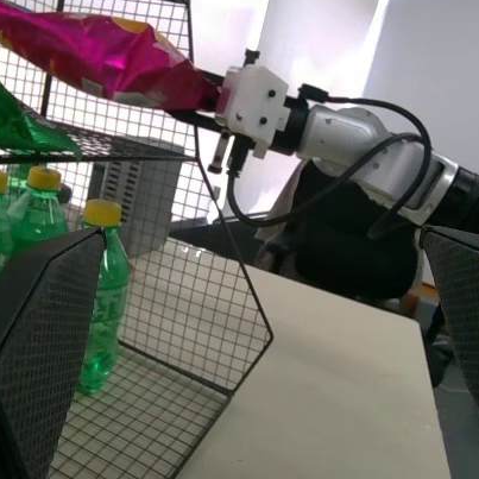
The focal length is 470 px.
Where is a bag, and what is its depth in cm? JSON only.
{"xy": [77, 46], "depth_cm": 27.1}
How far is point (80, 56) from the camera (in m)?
0.273
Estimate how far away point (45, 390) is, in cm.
6.9
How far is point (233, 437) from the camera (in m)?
0.376
